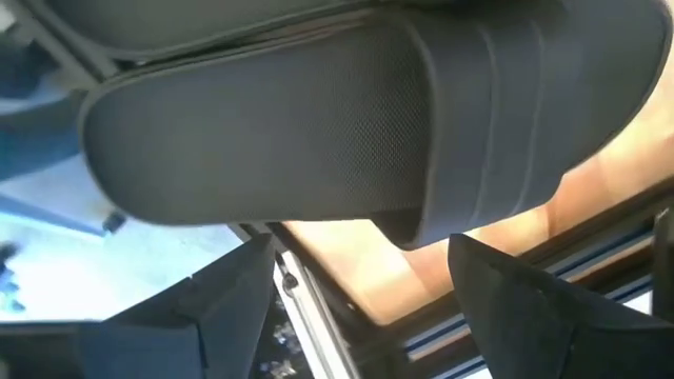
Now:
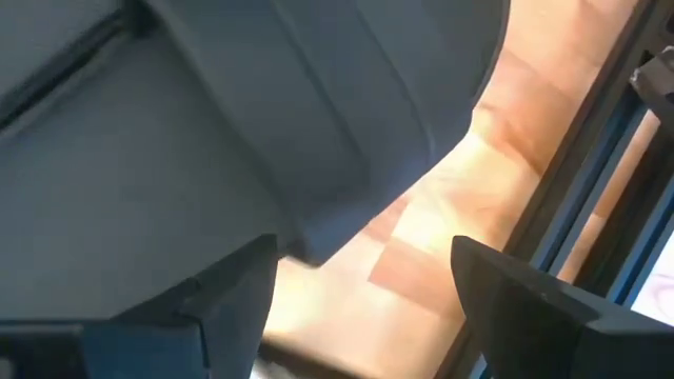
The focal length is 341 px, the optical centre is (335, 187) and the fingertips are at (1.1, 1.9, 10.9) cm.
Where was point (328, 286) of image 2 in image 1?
[367, 237]
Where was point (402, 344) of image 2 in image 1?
[391, 292]
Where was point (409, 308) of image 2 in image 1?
[409, 274]
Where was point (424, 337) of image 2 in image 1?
[407, 293]
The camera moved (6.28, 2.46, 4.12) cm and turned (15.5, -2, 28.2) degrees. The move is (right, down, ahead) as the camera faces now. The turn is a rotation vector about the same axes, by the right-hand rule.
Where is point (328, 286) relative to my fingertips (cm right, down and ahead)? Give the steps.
Same point in image 1: (367, 237)
Lens distortion: small
Corrected for the turn = (367, 237) rotated by (-15.5, 2, -28.2) degrees = (426, 308)
Parallax in x = 426 − 328 = 98 px
Pixels from centre = 426 − 335 = 91 px
Depth = (focal length × move right − pixels from centre × move ahead) / parallax = (341 × 6.28 − 91 × 4.12) / 98 = (2141.48 − 374.92) / 98 = 1766.56 / 98 = 18.0 cm
Right of the camera = (x − centre x) × depth / focal length = (328 − 335) × 18.0 / 341 = -0.4 cm
Down from the camera = (y − centre y) × depth / focal length = (286 − 187) × 18.0 / 341 = 5.2 cm
From the fingertips = (right, down, depth) − fingertips = (-0.4, 5.2, 18.0) − (1.1, 1.9, 10.9) = (-1.5, 3.3, 7.1) cm
Between the fingers? no
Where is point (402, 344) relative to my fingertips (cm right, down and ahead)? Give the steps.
Same point in image 1: (391, 292)
Lens distortion: small
Corrected for the turn = (391, 292) rotated by (-15.5, 2, -28.2) degrees = (483, 353)
Parallax in x = 483 − 402 = 81 px
Pixels from centre = 483 − 335 = 148 px
Depth = (focal length × move right − pixels from centre × move ahead) / parallax = (341 × 6.28 − 148 × 4.12) / 81 = (2141.48 − 609.76) / 81 = 1531.72 / 81 = 18.9 cm
Right of the camera = (x − centre x) × depth / focal length = (402 − 335) × 18.9 / 341 = 3.7 cm
Down from the camera = (y − centre y) × depth / focal length = (344 − 187) × 18.9 / 341 = 8.7 cm
From the fingertips = (right, down, depth) − fingertips = (3.7, 8.7, 18.9) − (1.1, 1.9, 10.9) = (2.6, 6.8, 8.0) cm
Between the fingers? no
